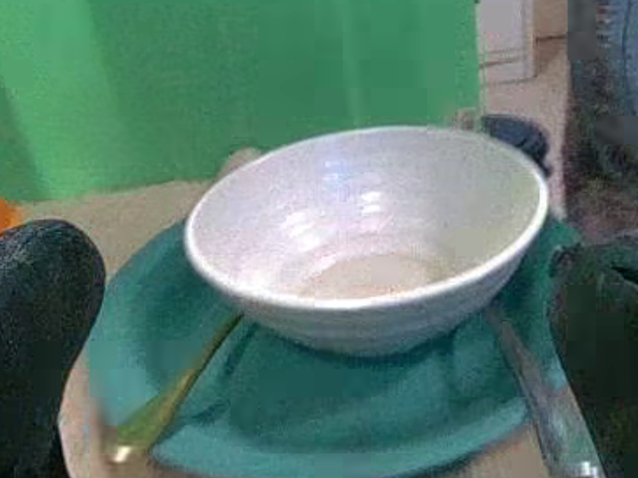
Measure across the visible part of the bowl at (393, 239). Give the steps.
Real size ≈ 12.9 cm
Edge pixels: (190, 262), (541, 223)
Apparent size = √((541 - 190)² + (262 - 223)²) = 353 px
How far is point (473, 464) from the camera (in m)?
0.243
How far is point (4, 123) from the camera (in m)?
0.499
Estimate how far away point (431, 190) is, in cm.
33.7
